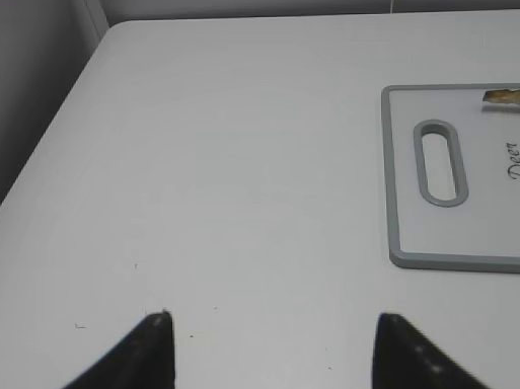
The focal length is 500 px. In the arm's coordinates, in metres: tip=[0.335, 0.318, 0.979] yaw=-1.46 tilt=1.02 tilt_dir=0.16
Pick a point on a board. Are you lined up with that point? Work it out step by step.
Board: pixel (484, 257)
Where the gripper would land if lowered vertically: below the image
Gap right in the image ≈ 0.151 m
Gap up in the image ≈ 0.165 m
Image right, in the arm's axes = (cos(yaw), sin(yaw)) = (cos(-1.46), sin(-1.46)) = (0.111, -0.994)
Image up, in the arm's axes = (-sin(yaw), cos(yaw)) = (0.994, 0.111)
Move = gap right · image right + gap up · image up = 0.151 · (0.111, -0.994) + 0.165 · (0.994, 0.111) = (0.181, -0.132) m
Goal = tip + move = (0.335, 0.318) + (0.181, -0.132) = (0.516, 0.186) m
Length of the move = √(0.181² + (-0.132)²) = 0.224 m
Lined up (within 0.02 m)? 0.224 ≥ 0.02, so no
